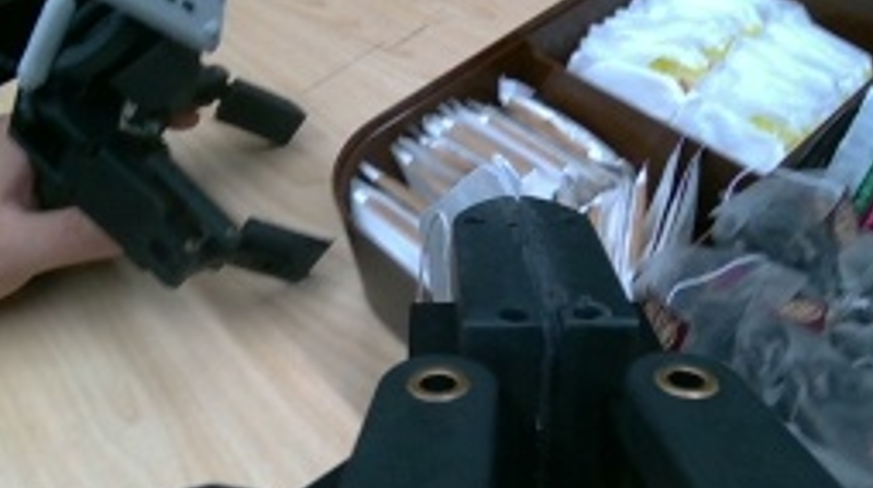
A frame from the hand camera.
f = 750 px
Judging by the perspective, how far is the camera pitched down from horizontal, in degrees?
50
